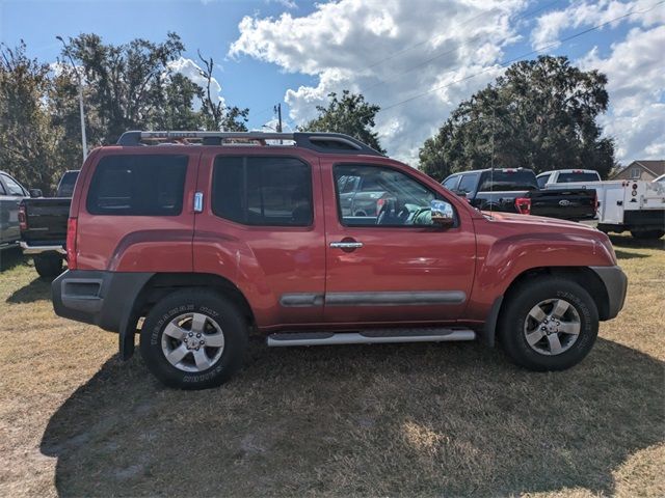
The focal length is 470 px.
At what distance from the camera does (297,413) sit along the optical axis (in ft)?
11.1

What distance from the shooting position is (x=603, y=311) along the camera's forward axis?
4.13 meters

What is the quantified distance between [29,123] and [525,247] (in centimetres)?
2919

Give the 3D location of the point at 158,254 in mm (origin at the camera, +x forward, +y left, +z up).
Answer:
(3535, 1308, -43)

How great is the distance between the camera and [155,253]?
3.53 meters

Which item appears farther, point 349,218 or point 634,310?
point 634,310

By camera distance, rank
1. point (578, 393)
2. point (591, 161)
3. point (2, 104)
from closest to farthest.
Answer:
1. point (578, 393)
2. point (2, 104)
3. point (591, 161)

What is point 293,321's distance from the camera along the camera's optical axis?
3.81 meters

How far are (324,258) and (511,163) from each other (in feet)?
137

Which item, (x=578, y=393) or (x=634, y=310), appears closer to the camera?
(x=578, y=393)

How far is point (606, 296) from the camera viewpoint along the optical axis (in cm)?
407

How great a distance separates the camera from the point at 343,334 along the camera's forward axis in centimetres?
379

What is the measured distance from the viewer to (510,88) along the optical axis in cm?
4391

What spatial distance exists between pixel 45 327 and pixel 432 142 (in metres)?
54.8

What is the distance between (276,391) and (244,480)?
1.05 metres

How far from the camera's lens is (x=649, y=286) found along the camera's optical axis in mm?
6836

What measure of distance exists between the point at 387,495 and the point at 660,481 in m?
1.56

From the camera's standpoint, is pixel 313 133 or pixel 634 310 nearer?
pixel 313 133

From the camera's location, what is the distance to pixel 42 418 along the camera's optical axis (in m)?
3.40

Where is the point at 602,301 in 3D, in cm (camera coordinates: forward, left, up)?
(413, -237, -46)

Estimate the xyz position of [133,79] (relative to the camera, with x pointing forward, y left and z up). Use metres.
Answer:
(39.59, 16.75, 14.30)

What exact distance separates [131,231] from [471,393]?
2.87m

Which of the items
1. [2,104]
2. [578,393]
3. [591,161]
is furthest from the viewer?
[591,161]
